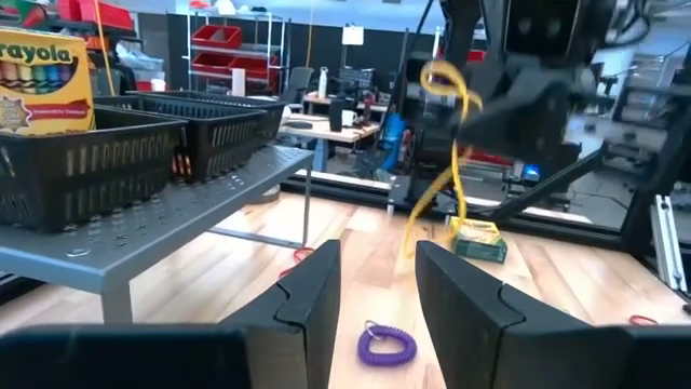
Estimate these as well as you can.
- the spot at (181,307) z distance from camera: 344 mm
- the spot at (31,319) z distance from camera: 308 mm
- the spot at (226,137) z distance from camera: 294 mm
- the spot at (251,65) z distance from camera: 3728 mm
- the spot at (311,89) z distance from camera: 3605 mm
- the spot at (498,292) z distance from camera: 70 mm
